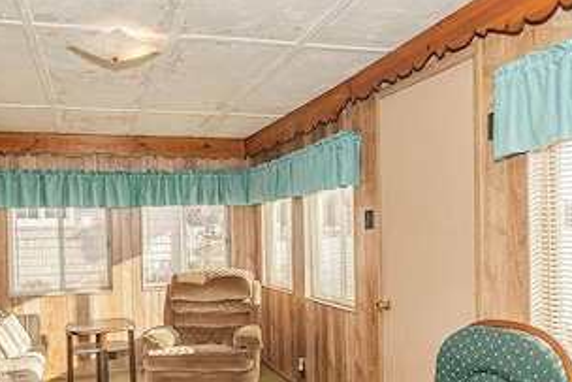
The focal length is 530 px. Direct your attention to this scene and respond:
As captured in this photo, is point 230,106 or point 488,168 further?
point 230,106

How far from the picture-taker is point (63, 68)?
326 centimetres

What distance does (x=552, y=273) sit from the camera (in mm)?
2201

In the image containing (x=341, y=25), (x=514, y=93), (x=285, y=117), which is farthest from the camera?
(x=285, y=117)

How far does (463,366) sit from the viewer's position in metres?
1.95

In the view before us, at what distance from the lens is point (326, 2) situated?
97.1 inches

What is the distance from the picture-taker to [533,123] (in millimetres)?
2193

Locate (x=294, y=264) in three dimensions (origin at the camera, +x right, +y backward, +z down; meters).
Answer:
(0.07, -4.98, 0.71)

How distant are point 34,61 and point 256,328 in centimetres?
263

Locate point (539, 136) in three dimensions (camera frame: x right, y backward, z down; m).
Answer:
(0.98, -2.16, -0.20)

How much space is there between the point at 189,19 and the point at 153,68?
830mm

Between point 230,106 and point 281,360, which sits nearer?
point 230,106

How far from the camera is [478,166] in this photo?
8.41 ft

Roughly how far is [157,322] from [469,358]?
4247mm

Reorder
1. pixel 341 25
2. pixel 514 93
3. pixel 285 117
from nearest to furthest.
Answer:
pixel 514 93 < pixel 341 25 < pixel 285 117

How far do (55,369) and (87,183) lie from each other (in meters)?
1.91

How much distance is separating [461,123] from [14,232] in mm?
4471

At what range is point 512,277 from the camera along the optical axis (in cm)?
235

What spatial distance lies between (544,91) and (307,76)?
1.74 metres

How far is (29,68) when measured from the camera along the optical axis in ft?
10.6

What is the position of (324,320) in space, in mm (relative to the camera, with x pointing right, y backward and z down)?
(311, -4313, 1078)

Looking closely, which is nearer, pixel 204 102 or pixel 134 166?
pixel 204 102

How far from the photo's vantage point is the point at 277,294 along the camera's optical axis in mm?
5383
